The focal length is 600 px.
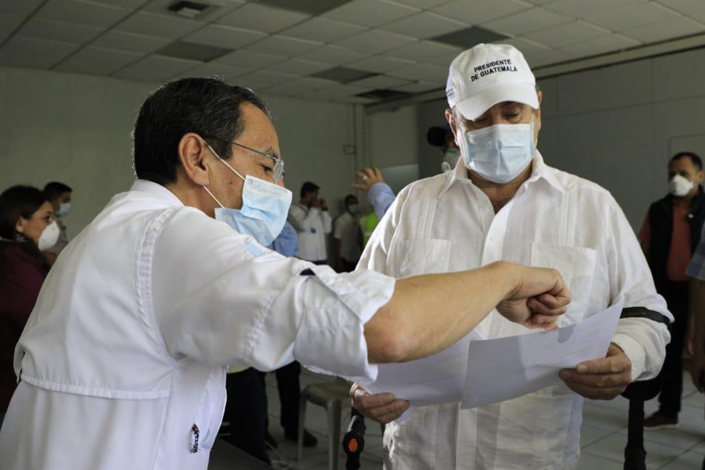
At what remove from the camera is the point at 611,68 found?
7333 mm

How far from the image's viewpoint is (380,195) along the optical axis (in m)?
3.15

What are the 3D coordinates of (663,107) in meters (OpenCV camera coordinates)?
(3.53, -1.45, 6.93)

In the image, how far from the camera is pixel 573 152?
7790mm

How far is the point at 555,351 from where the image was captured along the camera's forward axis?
105cm

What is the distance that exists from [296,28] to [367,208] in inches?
164

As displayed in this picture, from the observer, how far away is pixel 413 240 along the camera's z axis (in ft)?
4.85

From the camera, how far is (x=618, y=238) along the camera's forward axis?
1338mm

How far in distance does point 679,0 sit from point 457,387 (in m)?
5.40

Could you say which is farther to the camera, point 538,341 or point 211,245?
point 538,341

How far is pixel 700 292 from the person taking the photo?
2967 millimetres

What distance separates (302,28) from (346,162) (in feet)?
13.7

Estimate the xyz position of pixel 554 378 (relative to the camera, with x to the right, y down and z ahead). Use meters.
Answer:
(0.39, 0.28, 1.16)

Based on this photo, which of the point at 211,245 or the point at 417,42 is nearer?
the point at 211,245

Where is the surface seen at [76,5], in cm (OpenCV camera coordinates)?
(-226, -187, 493)

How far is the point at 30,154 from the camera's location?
22.6 ft

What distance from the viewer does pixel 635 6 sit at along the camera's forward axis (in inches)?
212

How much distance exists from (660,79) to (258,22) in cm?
456

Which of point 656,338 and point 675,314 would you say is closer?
point 656,338

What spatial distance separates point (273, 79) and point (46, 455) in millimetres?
7537

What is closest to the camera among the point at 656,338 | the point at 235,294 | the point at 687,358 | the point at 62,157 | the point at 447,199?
the point at 235,294

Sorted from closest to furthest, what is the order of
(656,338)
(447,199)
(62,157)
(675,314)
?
(656,338), (447,199), (675,314), (62,157)

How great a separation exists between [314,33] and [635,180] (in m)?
4.11
